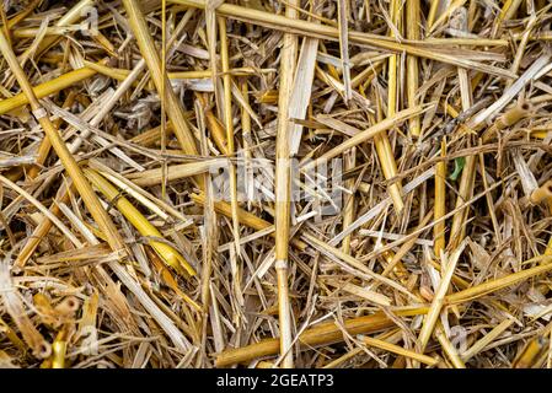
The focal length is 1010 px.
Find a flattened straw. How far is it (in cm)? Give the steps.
Position in the image: (230, 140)
Opposite edges: (223, 17), (237, 290)
Span in the image = sqrt((237 - 223)**2 + (290 - 17)**2) = 273 px
Real span ~ 9.6 cm
Distance from the camera = focal length * real span / span in the image = 1010 * 9.6 / 273 = 35.5 cm
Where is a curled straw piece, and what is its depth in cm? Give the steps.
Position in the image: (140, 224)
Opposite edges: (87, 168), (191, 275)
Span in the image = sqrt((191 - 87)**2 + (275 - 168)**2) = 149 px
Real span ~ 5.1 cm
Distance from the camera = focal length * real span / span in the image = 1010 * 5.1 / 149 = 34.6 cm
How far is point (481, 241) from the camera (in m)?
0.354
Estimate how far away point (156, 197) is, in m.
0.361
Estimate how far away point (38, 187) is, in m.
0.357
